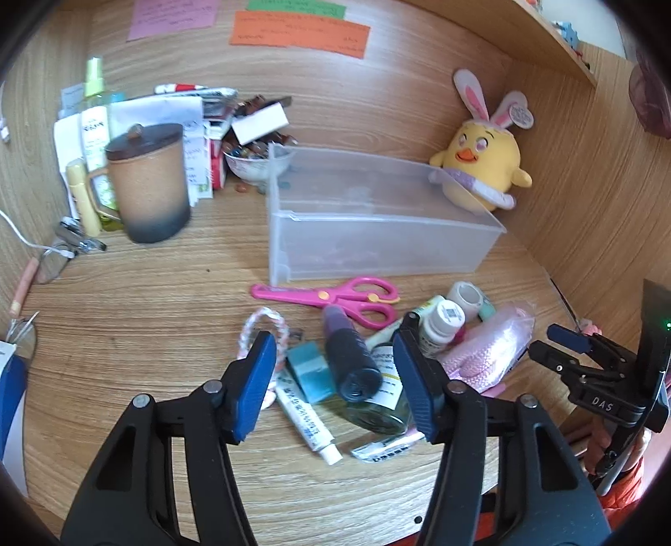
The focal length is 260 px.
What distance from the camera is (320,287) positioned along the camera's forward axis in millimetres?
227

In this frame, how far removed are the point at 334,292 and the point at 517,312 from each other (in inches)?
6.15

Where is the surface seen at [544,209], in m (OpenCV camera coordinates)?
(0.382, -0.113, 0.346)

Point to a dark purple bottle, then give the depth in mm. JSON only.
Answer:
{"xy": [348, 357], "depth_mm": 135}

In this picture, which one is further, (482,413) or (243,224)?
(243,224)

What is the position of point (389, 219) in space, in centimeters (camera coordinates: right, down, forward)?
(4.4, -4.2, 20.3)

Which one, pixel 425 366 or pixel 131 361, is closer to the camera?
pixel 425 366

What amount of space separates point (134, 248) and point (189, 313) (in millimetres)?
124

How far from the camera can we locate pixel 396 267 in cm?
25.8

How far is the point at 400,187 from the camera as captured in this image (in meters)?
0.365

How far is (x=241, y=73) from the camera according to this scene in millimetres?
286

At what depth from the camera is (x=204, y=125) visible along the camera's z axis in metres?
0.238

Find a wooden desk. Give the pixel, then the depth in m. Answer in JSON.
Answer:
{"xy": [126, 319], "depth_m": 0.166}

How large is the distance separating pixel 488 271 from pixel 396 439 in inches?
10.54

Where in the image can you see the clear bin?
(378, 227)

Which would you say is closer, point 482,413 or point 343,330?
point 482,413

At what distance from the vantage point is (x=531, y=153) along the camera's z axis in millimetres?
347

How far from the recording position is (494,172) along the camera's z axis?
0.346m

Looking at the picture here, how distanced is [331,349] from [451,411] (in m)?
0.092

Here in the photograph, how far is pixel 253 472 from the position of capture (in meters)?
0.117
